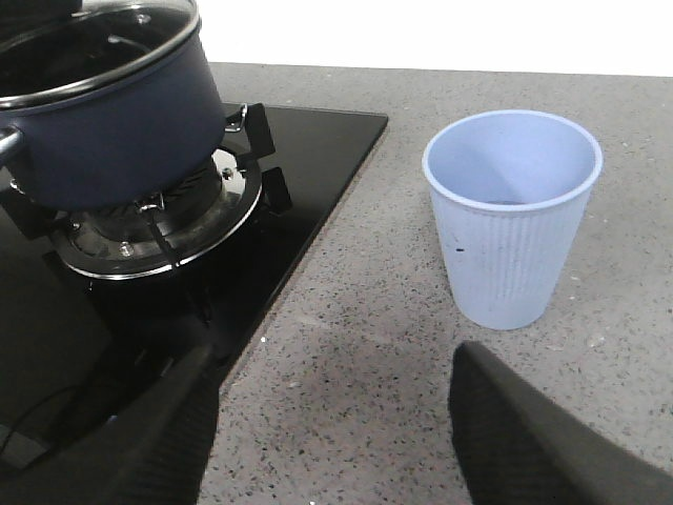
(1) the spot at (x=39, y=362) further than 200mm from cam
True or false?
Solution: True
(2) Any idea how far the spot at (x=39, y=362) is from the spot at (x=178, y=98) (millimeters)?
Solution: Around 196mm
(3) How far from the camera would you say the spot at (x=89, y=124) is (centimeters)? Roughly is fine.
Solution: Around 30cm
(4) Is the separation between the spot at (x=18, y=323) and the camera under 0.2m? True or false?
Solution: False
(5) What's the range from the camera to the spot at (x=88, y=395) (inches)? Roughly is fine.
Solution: Around 12in
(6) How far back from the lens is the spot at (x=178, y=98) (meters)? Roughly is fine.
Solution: Around 0.33m
